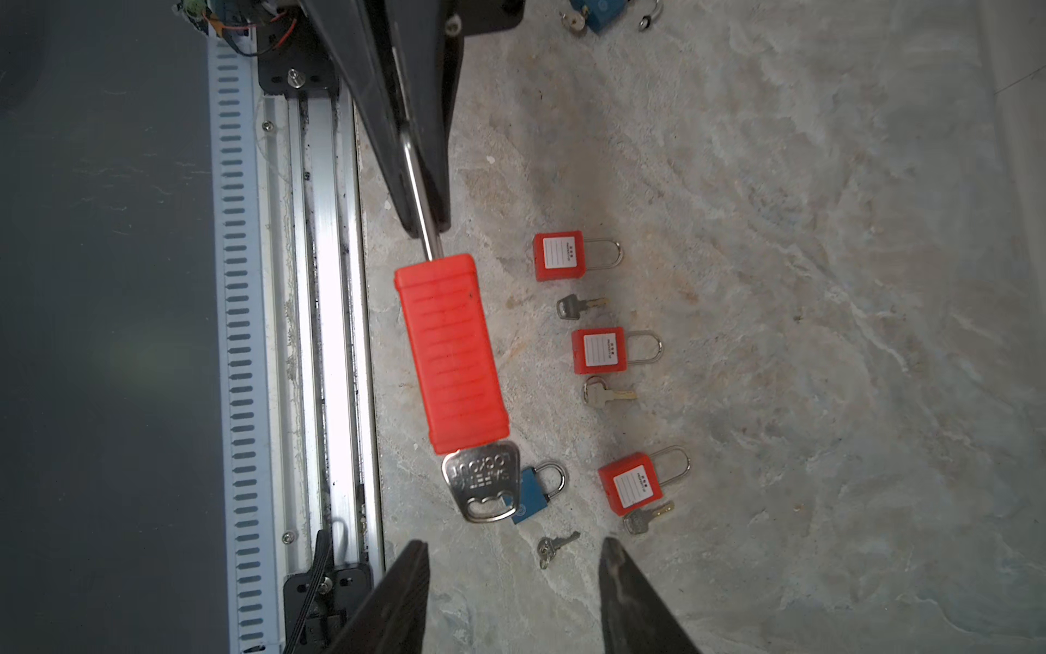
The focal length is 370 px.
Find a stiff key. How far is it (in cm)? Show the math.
Location: (481, 481)
Opposite edges: (450, 492), (521, 475)
Apparent size = sqrt((521 - 450)**2 + (492 - 475)**2) = 73 px
Physical size ~ 2.0 cm
Depth = focal length * physical size / apparent size = 370 * 2.0 / 73 = 10.1 cm
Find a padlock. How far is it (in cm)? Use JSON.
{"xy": [447, 350], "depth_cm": 9.1}
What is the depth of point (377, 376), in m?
0.346
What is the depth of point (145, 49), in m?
0.348
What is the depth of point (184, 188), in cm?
34.1
